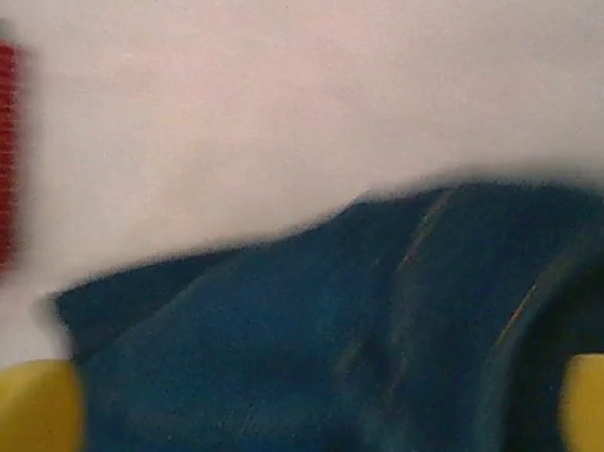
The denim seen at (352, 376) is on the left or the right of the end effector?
right

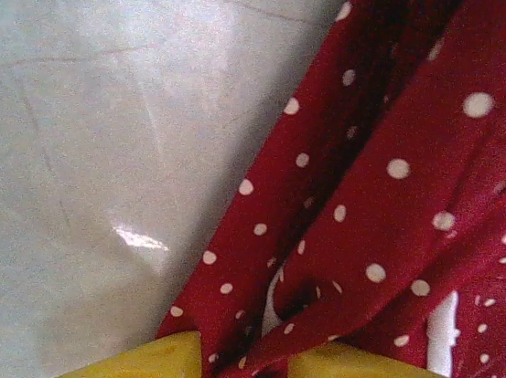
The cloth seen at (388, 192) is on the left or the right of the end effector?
right

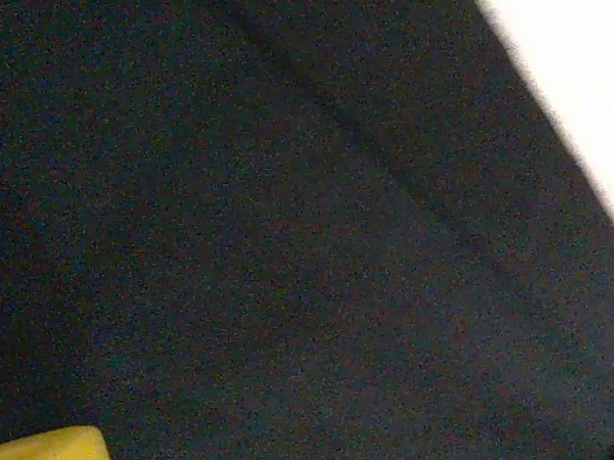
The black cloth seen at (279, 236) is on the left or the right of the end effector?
left

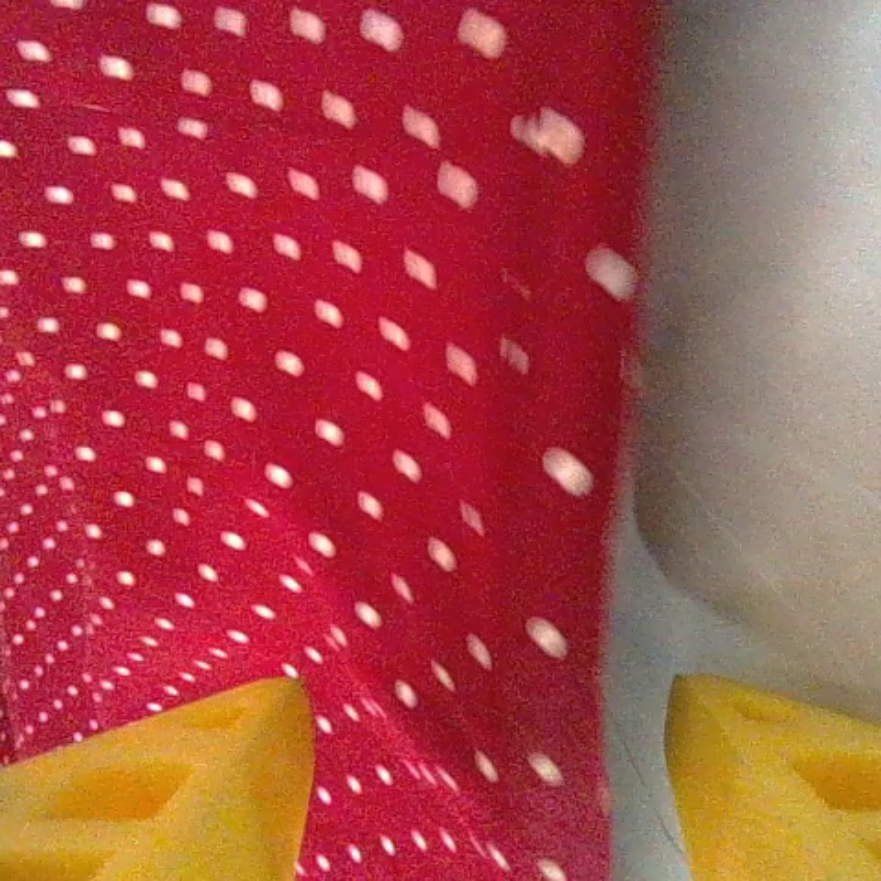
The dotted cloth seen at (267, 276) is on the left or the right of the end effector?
left

